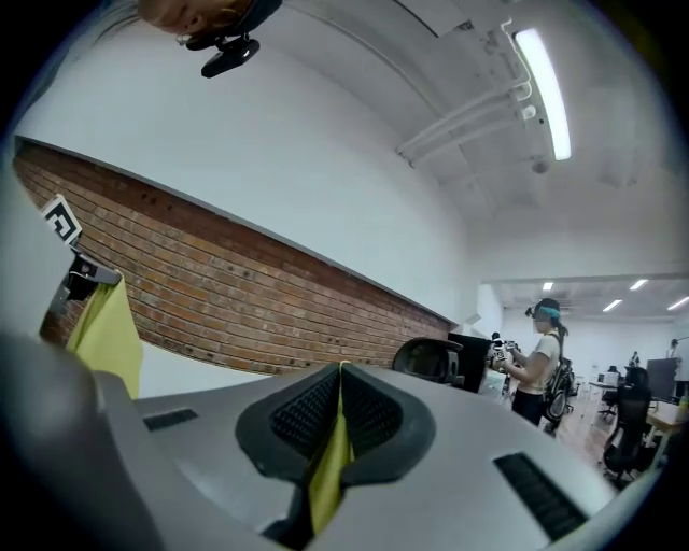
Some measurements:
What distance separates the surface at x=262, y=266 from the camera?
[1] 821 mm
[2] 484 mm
1
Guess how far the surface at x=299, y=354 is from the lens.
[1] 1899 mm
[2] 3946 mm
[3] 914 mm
3
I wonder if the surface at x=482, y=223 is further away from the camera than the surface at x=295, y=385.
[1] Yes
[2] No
1
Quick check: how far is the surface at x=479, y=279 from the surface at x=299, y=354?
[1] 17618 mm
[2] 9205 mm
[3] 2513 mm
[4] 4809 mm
3
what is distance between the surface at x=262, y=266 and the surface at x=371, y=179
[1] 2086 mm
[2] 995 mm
2
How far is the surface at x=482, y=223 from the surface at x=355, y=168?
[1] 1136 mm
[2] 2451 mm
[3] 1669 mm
2
